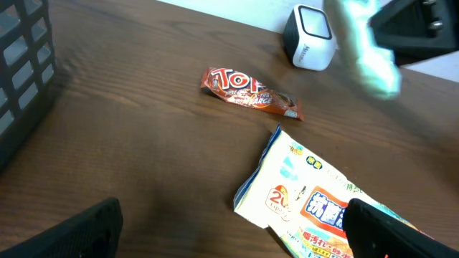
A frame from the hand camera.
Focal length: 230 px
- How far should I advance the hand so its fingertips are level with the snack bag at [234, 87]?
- ~10.2 in
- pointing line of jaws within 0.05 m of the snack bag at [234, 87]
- yes
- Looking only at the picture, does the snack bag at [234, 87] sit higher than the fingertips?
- yes
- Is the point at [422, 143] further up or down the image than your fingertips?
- up
